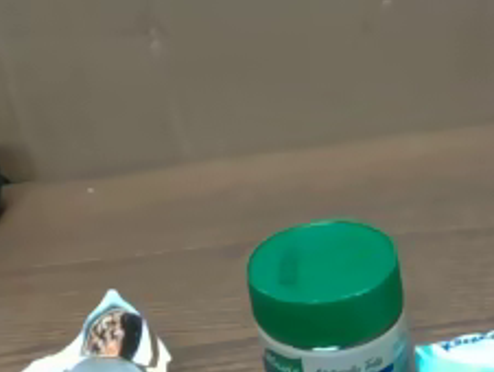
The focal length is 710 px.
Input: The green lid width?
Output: About 6.3 cm.
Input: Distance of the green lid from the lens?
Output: About 30.0 cm.
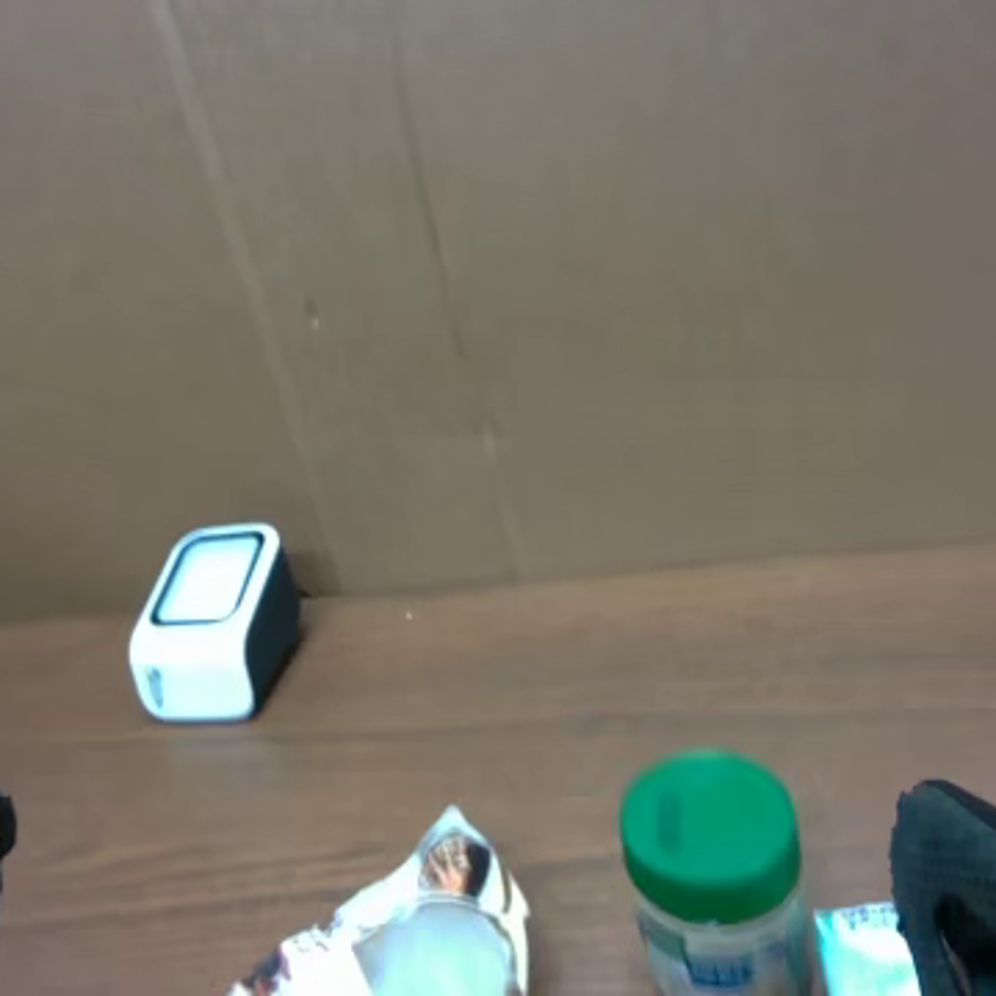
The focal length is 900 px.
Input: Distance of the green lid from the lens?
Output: About 32.9 cm.
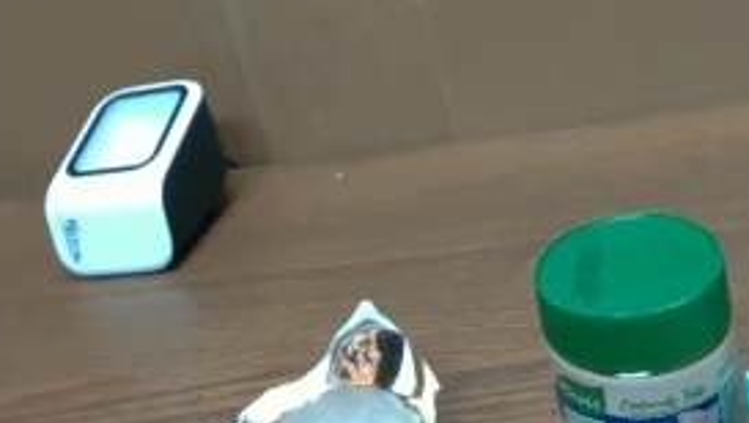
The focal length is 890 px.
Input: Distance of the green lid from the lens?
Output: About 30.0 cm.
